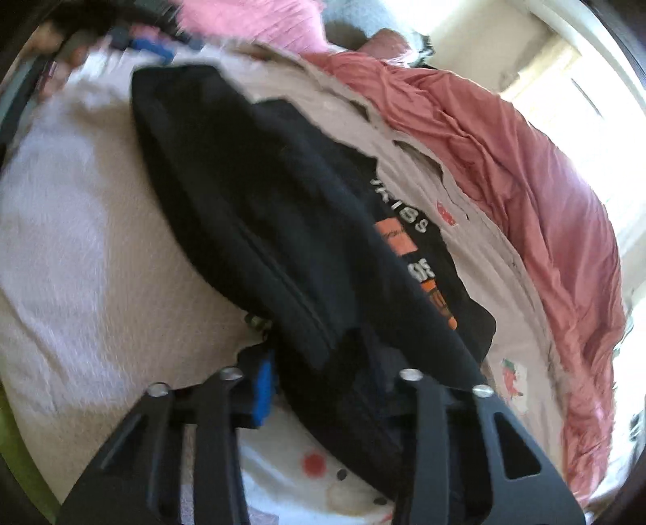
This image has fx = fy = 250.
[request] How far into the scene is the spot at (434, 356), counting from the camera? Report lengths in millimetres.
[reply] 117 mm
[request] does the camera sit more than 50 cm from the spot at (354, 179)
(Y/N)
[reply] N
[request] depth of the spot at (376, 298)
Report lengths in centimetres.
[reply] 13.0 cm
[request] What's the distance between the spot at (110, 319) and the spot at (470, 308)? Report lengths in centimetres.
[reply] 29.8 cm
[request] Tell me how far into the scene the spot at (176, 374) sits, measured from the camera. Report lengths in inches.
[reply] 3.4 in
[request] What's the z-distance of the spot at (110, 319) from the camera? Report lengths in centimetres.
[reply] 8.0 cm
